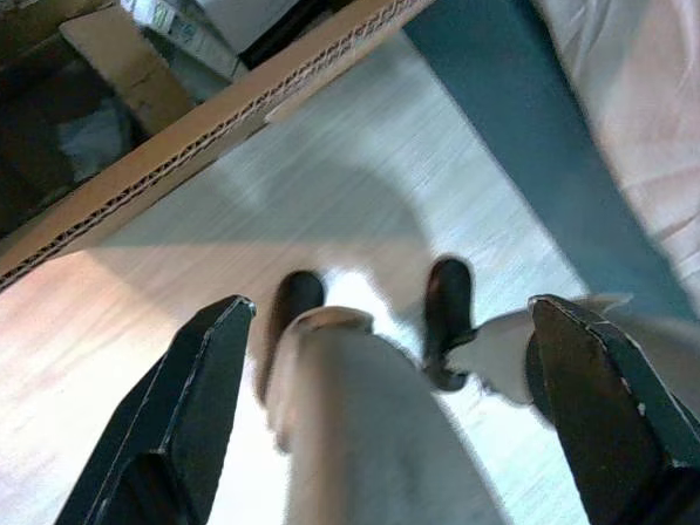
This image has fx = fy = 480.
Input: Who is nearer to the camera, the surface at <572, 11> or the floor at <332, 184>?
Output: The surface at <572, 11>.
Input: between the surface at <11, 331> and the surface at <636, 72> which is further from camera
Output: The surface at <11, 331>.
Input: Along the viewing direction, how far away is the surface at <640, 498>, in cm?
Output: 7.2cm.
